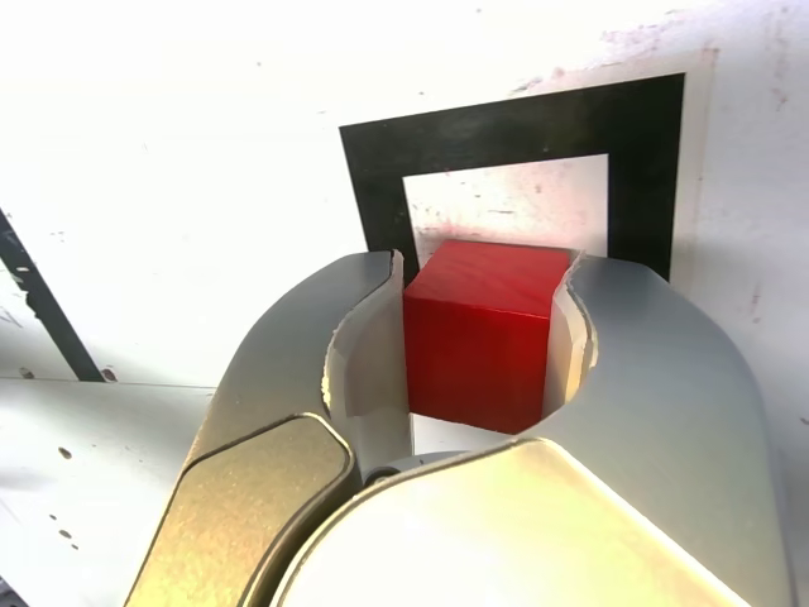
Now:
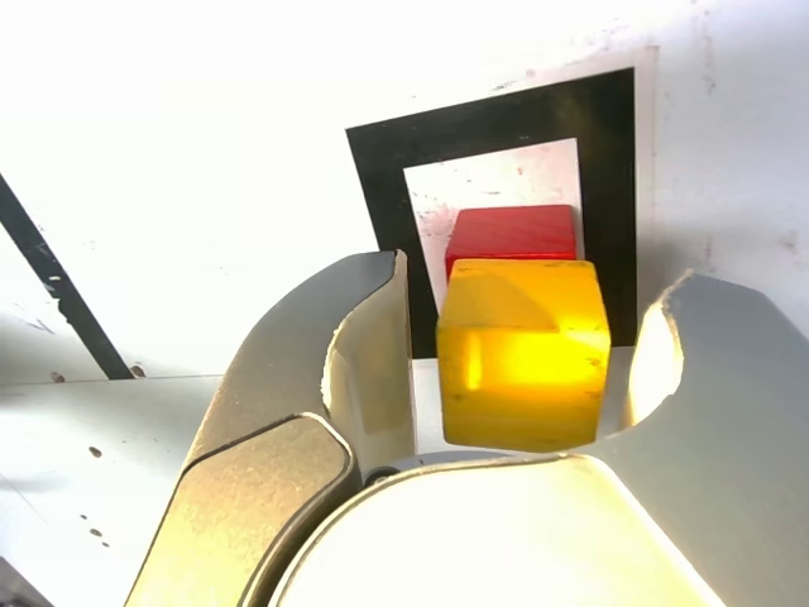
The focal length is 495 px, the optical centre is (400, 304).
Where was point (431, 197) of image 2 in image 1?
[433, 212]
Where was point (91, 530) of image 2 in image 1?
[60, 531]
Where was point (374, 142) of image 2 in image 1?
[372, 144]
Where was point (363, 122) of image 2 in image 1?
[360, 120]
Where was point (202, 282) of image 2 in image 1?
[178, 286]
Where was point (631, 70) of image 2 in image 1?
[681, 76]
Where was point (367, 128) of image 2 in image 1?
[364, 127]
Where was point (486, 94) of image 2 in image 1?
[505, 95]
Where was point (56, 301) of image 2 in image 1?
[24, 294]
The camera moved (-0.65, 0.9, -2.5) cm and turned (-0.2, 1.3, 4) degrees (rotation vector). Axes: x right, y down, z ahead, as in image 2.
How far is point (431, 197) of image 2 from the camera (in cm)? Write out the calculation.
In image 1: (433, 212)
Lens distortion: small
With the camera's turn undone = (433, 212) rotated by (0.2, -1.3, -4) degrees = (415, 209)
Shift in x = 415 - 431 = -16 px
Pixels from centre = 415 - 400 = 15 px
Depth = (focal length * move right - pixels from centre * move ahead) / shift = (495 * (-0.65) - 15 * (-2.5)) / (-16) = (-321.75 - (-37.5)) / (-16) = -284.25 / (-16) = 17.8 cm
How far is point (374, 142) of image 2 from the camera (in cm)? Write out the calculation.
In image 1: (372, 144)
Lens distortion: small
With the camera's turn undone = (372, 144) rotated by (0.2, -1.3, -4) degrees = (349, 145)
Shift in x = 349 - 374 = -25 px
Pixels from centre = 349 - 400 = -51 px
Depth = (focal length * move right - pixels from centre * move ahead) / shift = (495 * (-0.65) - (-51) * (-2.5)) / (-25) = (-321.75 - 127.5) / (-25) = -449.25 / (-25) = 18.0 cm
